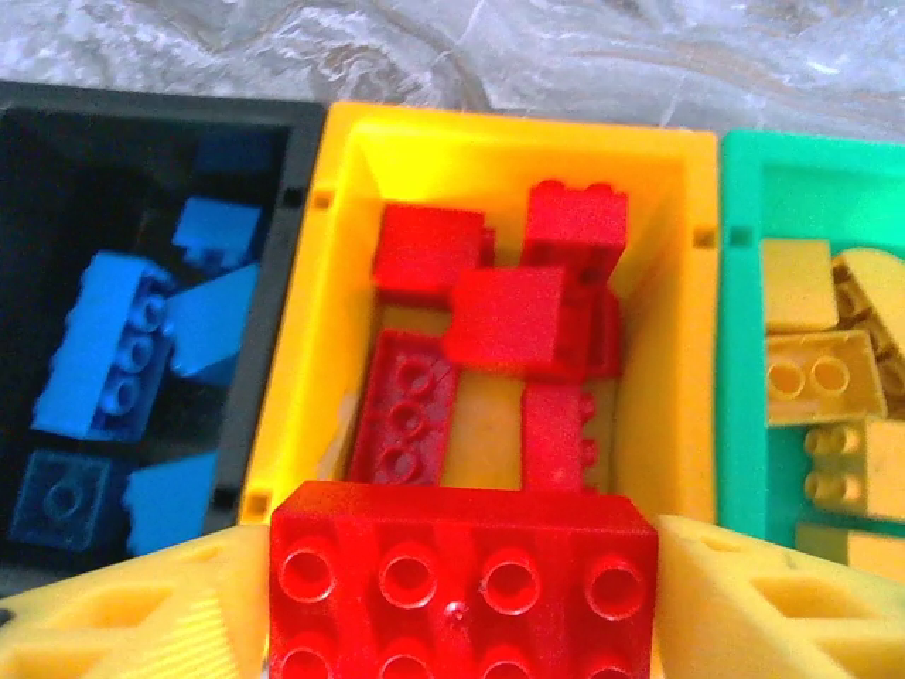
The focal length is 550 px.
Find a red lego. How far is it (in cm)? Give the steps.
Position in the image: (406, 580)
Edge pixels: (270, 579), (655, 579)
Apparent size = 655 − 270 = 385 px
True size ≈ 6.0 cm
Distance from the camera = focal length × true size ÷ apparent size = 550 × 6.0 ÷ 385 = 8.6 cm
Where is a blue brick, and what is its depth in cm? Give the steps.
Position in the image: (108, 364)
Edge pixels: (82, 438), (143, 259)
Apparent size = √((143 − 82)² + (438 − 259)²) = 189 px
True size ≈ 6.5 cm
Distance from the camera = focal length × true size ÷ apparent size = 550 × 6.5 ÷ 189 = 18.9 cm
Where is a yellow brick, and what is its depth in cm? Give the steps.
Position in the image: (799, 297)
Edge pixels: (797, 241), (801, 331)
Apparent size = √((801 − 797)² + (331 − 241)²) = 90 px
True size ≈ 3.3 cm
Distance from the camera = focal length × true size ÷ apparent size = 550 × 3.3 ÷ 90 = 20.2 cm
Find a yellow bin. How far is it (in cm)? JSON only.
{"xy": [385, 154], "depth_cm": 18.2}
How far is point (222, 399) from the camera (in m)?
0.23
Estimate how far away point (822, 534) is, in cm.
19.0
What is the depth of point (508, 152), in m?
0.17
